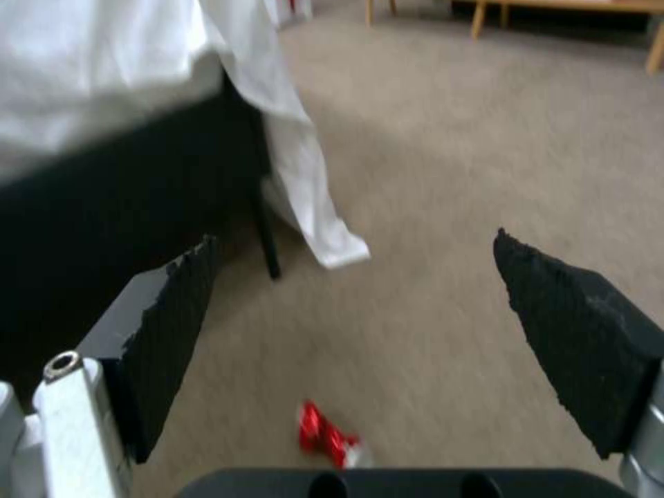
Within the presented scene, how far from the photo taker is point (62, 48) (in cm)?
39.9

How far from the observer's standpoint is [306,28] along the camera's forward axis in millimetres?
2217

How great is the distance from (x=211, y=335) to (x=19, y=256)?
30.6cm

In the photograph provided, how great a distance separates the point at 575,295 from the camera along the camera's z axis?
3.36 inches

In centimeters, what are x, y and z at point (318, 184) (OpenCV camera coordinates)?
(-3.0, -10.2, 72.9)

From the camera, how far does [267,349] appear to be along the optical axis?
0.62m

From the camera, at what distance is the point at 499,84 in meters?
1.20

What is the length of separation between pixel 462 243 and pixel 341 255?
0.26m

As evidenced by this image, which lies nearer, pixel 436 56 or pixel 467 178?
pixel 467 178

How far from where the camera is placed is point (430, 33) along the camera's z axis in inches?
68.08

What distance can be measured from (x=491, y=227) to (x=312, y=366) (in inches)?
18.02

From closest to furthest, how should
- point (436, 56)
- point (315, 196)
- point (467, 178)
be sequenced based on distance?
point (315, 196)
point (467, 178)
point (436, 56)

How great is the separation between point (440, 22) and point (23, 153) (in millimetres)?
1909

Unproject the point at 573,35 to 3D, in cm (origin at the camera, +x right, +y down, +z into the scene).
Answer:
(101.3, -66.4, 139.4)

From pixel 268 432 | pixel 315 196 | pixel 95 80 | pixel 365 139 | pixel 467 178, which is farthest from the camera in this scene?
pixel 365 139

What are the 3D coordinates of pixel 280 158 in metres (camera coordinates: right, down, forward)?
(-0.100, -0.129, 0.649)

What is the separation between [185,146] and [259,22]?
0.19m

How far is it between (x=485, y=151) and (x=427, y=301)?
1.570 feet

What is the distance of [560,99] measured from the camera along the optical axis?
1065 millimetres

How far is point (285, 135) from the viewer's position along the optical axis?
0.62 metres

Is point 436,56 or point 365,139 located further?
point 436,56

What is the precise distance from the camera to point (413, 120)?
1.13m

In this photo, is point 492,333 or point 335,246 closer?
point 492,333
